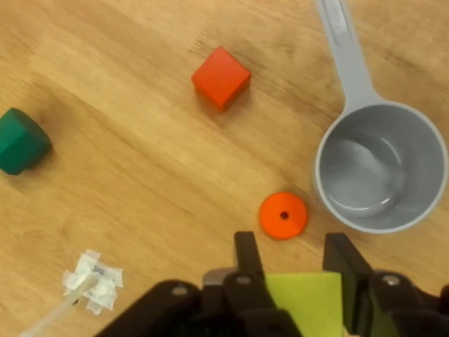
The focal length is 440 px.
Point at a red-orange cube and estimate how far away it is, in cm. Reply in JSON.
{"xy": [221, 78], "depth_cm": 32.3}
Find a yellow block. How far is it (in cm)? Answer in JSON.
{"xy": [307, 310], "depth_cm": 14.4}
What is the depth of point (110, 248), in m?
0.363
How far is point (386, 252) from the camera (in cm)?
34.8
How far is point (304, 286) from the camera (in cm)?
14.5
